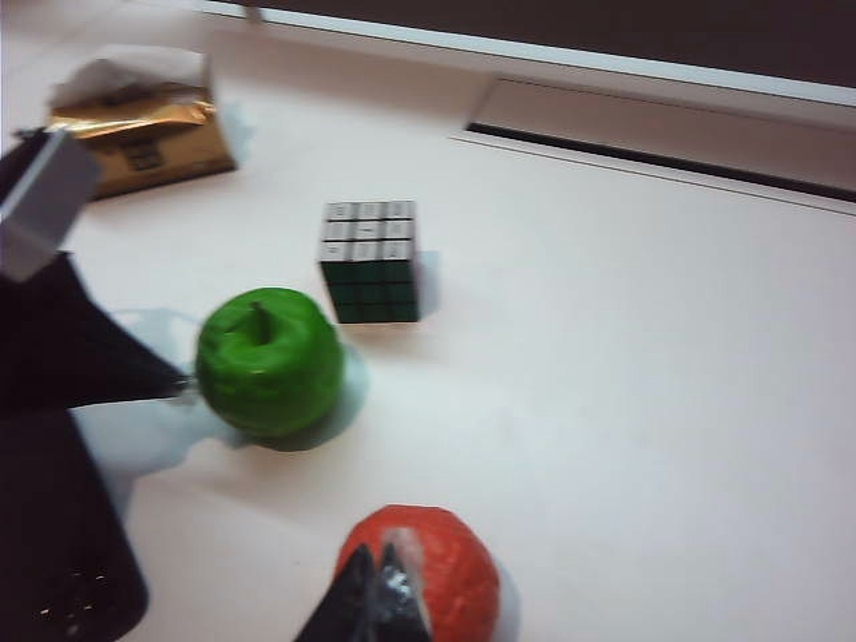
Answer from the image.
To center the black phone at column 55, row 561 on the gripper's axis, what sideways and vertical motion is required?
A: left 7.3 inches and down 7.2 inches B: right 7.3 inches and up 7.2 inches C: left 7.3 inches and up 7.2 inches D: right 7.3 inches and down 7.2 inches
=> A
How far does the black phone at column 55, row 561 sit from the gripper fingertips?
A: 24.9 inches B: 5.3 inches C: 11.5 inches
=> C
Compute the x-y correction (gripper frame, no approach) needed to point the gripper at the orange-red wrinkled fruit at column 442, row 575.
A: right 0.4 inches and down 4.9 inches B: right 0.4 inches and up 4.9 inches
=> A
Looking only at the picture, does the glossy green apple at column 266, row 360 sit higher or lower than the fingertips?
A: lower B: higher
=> B
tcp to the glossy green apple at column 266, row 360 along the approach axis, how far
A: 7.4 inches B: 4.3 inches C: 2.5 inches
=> A
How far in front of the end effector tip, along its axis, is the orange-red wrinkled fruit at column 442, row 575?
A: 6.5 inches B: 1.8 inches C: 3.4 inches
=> C
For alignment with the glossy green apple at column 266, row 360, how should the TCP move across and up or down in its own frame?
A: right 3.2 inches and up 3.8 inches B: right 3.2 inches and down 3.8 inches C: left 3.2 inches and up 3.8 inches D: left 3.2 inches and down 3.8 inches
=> D
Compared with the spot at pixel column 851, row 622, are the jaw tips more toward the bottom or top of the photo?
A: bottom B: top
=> B
